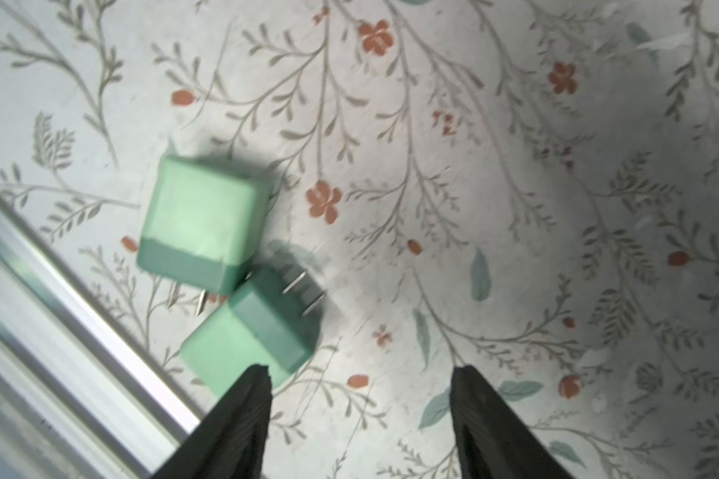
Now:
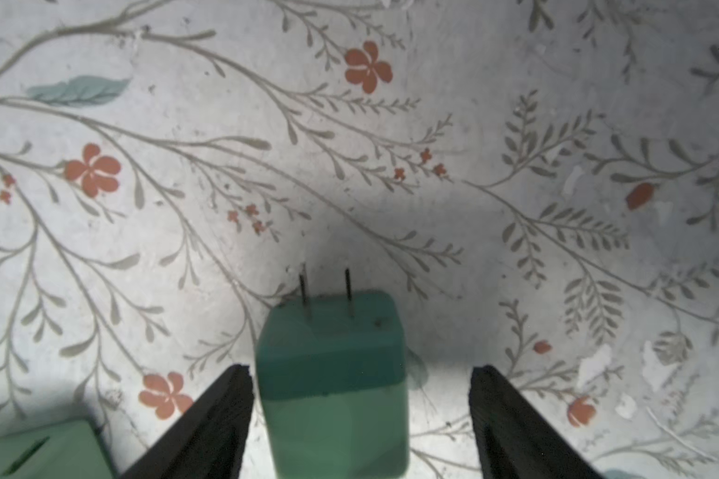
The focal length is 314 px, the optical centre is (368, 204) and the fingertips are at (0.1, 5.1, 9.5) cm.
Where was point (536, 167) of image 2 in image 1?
[626, 200]
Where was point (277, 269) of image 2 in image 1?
[441, 164]
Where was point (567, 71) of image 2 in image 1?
[673, 153]
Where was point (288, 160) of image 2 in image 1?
[488, 102]
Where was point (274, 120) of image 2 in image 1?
[494, 74]
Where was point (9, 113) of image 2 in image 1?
out of view
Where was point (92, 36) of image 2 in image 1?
out of view
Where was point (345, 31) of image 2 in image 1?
[563, 50]
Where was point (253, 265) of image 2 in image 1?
[428, 152]
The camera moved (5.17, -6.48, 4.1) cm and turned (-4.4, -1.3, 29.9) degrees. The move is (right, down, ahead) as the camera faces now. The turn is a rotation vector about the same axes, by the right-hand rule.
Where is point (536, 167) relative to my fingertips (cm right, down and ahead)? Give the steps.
Same point in image 1: (626, 200)
Lens distortion: small
Without the rotation = (626, 200) rotated by (4.4, 1.3, -29.9) degrees = (599, 41)
Disparity in y = 41 − 167 = -126 px
Pixels from centre = 41 − 204 = -163 px
Depth = (focal length × move down − pixels from centre × move ahead) ÷ disparity = (314 × (-6.48) − (-163) × 4.1) ÷ (-126) = (-2034.72 − (-668.3)) ÷ (-126) = -1366.42 ÷ (-126) = 10.8 cm
Right of the camera = (x − centre x) × depth ÷ focal length = (536 − 368) × 10.8 ÷ 314 = 5.8 cm
Down from the camera = (y − centre y) × depth ÷ focal length = (167 − 204) × 10.8 ÷ 314 = -1.3 cm
From the fingertips = (right, down, depth) − fingertips = (5.8, -1.3, 10.8) − (0.1, 5.1, 9.5) = (5.7, -6.4, 1.3) cm
Between the fingers? no
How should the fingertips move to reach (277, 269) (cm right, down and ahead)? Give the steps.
Same point in image 1: (441, 164)
Lens distortion: small
Without the rotation = (441, 164) rotated by (4.4, 1.3, -29.9) degrees = (413, 106)
Disparity in y = 106 − 269 = -163 px
Pixels from centre = 106 − 204 = -98 px
Depth = (focal length × move down − pixels from centre × move ahead) ÷ disparity = (314 × (-6.48) − (-98) × 4.1) ÷ (-163) = (-2034.72 − (-401.8)) ÷ (-163) = -1632.92 ÷ (-163) = 10.0 cm
Right of the camera ≈ -2.9 cm
Down from the camera ≈ 1.9 cm
From the fingertips = (right, down, depth) − fingertips = (-2.9, 1.9, 10.0) − (0.1, 5.1, 9.5) = (-3.0, -3.2, 0.5) cm
Between the fingers? no
